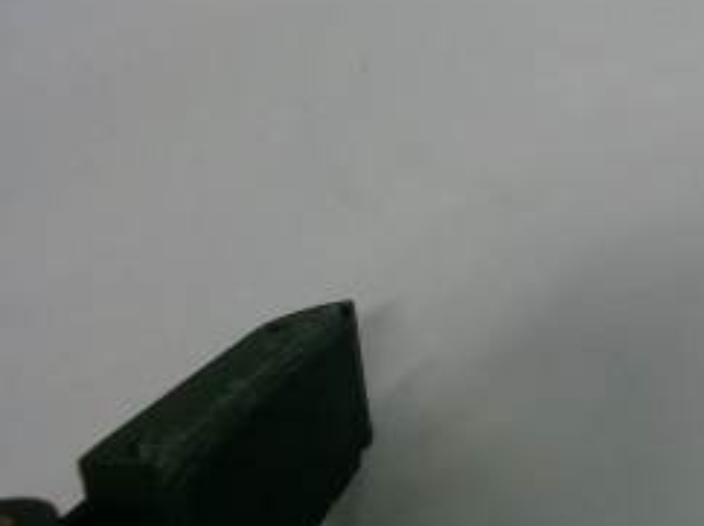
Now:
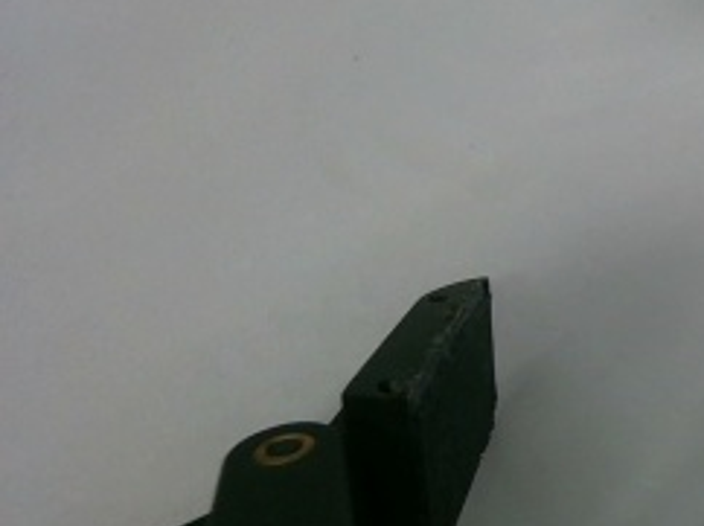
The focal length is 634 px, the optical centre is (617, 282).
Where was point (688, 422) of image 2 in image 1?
out of view
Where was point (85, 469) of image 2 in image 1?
out of view
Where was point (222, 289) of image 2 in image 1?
[211, 320]
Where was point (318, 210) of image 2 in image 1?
[321, 228]
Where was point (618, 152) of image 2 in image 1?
[657, 151]
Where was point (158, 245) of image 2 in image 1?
[138, 274]
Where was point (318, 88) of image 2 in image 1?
[319, 96]
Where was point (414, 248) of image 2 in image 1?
[432, 266]
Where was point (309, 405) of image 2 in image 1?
hidden
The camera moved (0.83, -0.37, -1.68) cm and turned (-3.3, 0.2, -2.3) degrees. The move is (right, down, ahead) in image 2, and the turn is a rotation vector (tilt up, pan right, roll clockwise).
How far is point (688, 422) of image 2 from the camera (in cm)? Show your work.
Same point in image 1: out of view, so can't triangulate
Depth by eye ~ 11.3 cm
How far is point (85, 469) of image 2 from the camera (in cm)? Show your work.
Same point in image 1: out of view, so can't triangulate
Depth by eye ~ 10.8 cm
